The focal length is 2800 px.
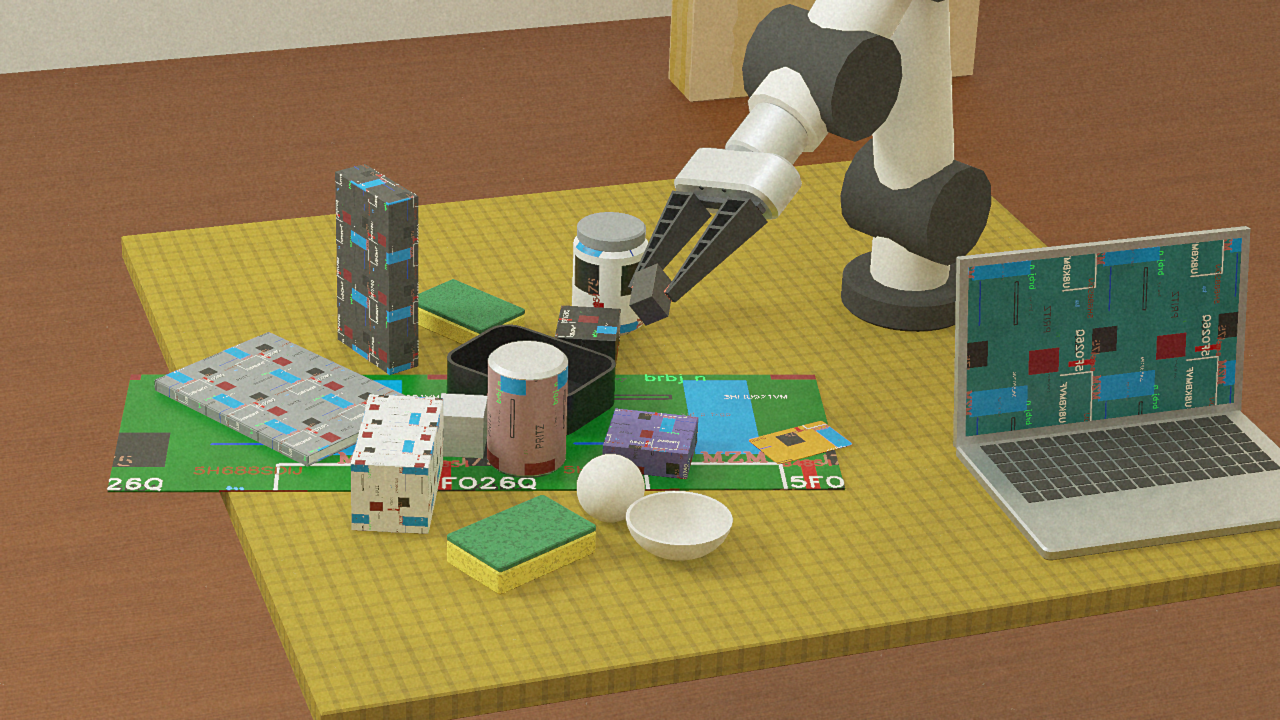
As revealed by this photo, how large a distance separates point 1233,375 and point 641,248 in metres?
0.61

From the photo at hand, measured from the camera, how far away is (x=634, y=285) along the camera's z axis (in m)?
2.66

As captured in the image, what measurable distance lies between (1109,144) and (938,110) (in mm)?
2397

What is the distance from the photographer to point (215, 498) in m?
3.88

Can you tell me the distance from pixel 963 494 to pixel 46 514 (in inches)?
64.90

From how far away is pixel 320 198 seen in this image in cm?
481.2

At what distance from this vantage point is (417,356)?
2802 millimetres

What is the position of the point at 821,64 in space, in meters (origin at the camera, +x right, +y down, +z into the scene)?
(0.175, -0.285, 2.700)

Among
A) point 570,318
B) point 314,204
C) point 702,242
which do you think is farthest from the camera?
point 314,204

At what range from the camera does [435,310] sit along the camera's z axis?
286.8 centimetres

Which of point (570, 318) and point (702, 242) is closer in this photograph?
point (702, 242)

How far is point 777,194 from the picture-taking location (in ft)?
8.70

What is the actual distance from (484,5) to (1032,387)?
3027 mm

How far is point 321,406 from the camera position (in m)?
2.70

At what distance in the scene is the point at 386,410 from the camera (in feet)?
8.45

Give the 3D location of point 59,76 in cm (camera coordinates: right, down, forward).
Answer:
(-109.4, -53.4, 527.4)

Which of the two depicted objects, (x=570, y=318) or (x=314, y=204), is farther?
(x=314, y=204)
